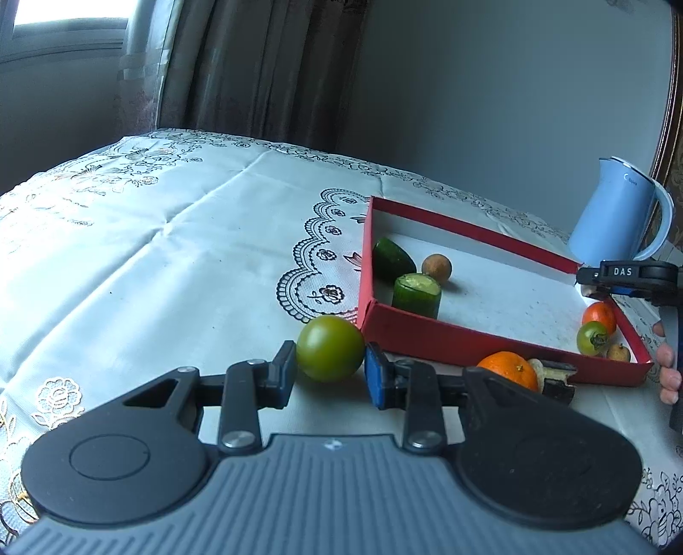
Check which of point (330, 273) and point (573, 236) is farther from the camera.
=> point (573, 236)
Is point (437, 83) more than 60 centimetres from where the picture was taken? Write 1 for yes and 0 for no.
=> 1
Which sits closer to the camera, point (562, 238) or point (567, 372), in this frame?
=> point (567, 372)
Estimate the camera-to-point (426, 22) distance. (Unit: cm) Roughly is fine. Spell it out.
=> ninety-two centimetres
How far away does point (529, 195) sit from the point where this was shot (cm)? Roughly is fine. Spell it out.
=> one hundred three centimetres
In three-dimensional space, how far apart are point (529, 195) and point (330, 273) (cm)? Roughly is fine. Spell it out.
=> one hundred twelve centimetres
